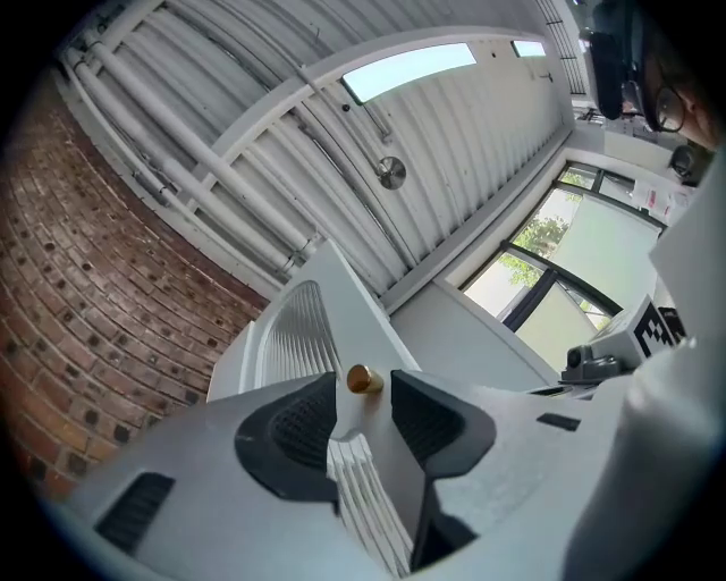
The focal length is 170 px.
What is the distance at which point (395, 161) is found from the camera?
2.829 ft

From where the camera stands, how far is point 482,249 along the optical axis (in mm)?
1629

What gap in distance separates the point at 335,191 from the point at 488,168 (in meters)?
1.766

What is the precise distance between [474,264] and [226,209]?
7.215ft

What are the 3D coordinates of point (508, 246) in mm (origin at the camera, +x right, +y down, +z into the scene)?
(1679, -475, 1628)

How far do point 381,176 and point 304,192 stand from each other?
1.953 ft

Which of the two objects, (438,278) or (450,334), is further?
(438,278)

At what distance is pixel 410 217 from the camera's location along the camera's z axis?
1.536 meters

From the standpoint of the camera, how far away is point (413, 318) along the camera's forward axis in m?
1.637

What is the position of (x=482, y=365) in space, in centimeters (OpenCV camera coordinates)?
(86.1, 57.3, 104.4)

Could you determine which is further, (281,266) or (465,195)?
(465,195)

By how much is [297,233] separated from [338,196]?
54.6 cm

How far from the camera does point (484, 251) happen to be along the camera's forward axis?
1.667 m

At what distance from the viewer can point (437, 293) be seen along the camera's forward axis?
1625 mm

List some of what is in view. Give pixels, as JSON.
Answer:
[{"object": "knob", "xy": [363, 380]}]

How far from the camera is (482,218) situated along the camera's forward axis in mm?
1607

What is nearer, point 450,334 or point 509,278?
point 450,334

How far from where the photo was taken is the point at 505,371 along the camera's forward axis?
3.033 feet
